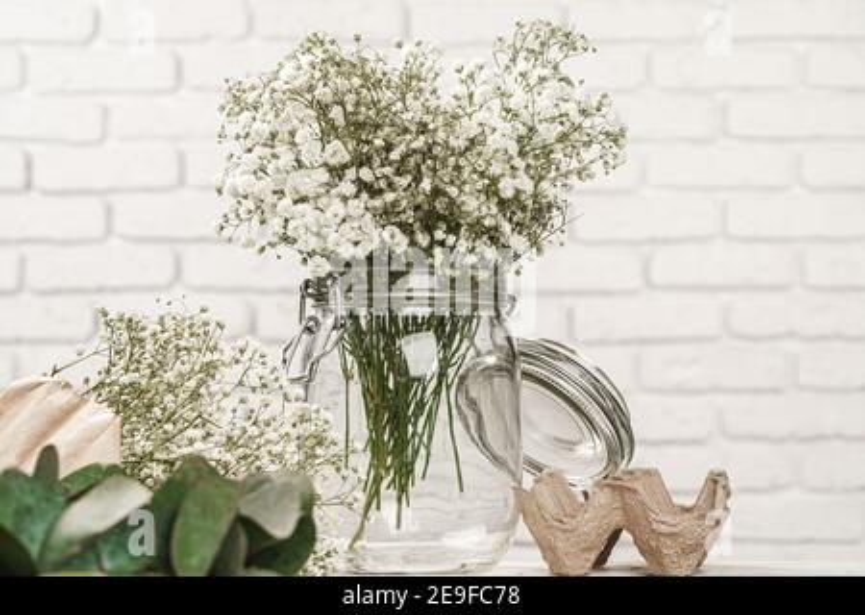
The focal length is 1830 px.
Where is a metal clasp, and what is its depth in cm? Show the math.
Pixel: (314, 335)
Edges: (296, 385), (333, 277)
Span in pixels = sqrt((333 - 296)**2 + (385 - 277)**2) = 114 px
Actual span ~ 6.1 cm
Distance = focal length * actual span / span in pixels = 1830 * 6.1 / 114 = 97.9 cm
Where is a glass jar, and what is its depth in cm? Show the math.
Pixel: (420, 414)
Edges: (385, 275), (454, 571)
Span in pixels = sqrt((454 - 385)**2 + (571 - 275)**2) = 304 px
Actual span ~ 15.9 cm
Distance = focal length * actual span / span in pixels = 1830 * 15.9 / 304 = 95.7 cm
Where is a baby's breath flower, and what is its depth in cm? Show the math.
Pixel: (414, 148)
Edges: (225, 168), (621, 129)
Span in pixels = sqrt((621 - 225)**2 + (168 - 129)**2) = 398 px
Actual span ~ 20.5 cm
Distance = focal length * actual span / span in pixels = 1830 * 20.5 / 398 = 94.3 cm
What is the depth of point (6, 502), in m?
0.657
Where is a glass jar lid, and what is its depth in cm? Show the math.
Pixel: (571, 416)
Edges: (535, 341), (602, 477)
Span in pixels = sqrt((602 - 535)**2 + (477 - 341)**2) = 152 px
Actual span ~ 8.5 cm
Distance = focal length * actual span / span in pixels = 1830 * 8.5 / 152 = 102.3 cm
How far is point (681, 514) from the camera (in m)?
0.980
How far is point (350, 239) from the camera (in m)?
0.929
